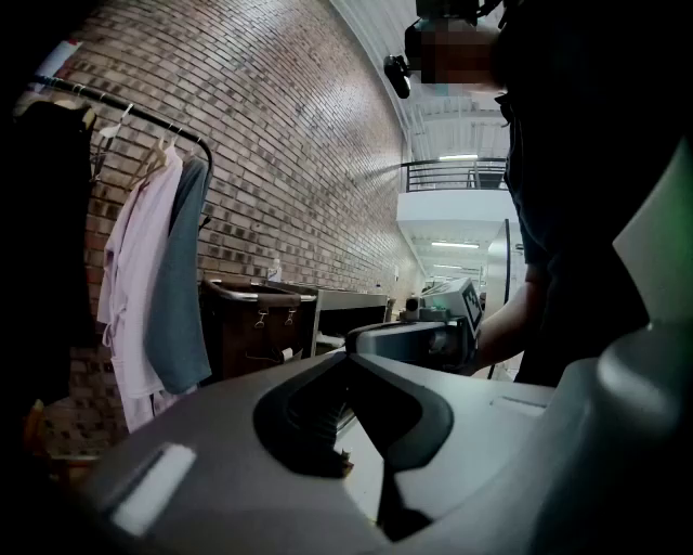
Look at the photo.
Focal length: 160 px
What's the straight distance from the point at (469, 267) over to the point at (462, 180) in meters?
~2.78 m
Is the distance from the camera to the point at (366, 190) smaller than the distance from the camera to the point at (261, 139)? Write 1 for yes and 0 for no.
0
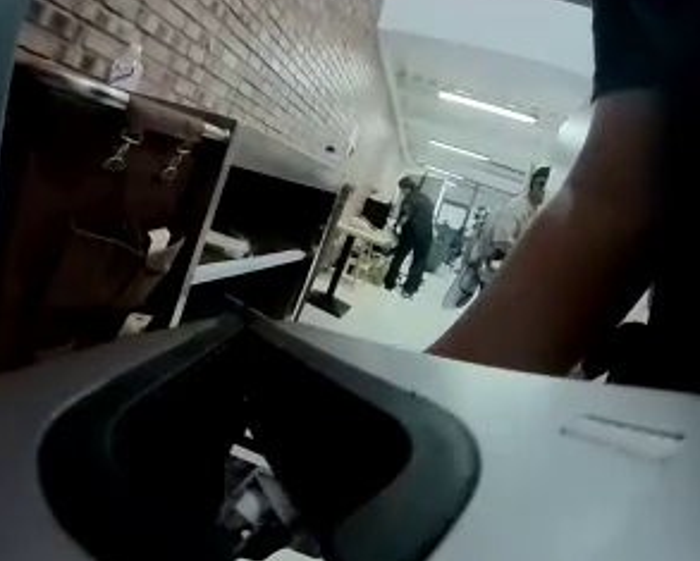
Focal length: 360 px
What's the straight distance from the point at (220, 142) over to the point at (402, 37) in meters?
~2.91 m
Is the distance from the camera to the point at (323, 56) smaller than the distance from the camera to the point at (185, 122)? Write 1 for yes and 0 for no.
0
